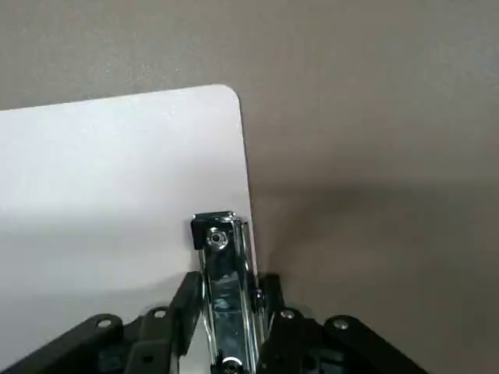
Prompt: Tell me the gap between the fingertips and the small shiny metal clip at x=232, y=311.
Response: 1.5 cm

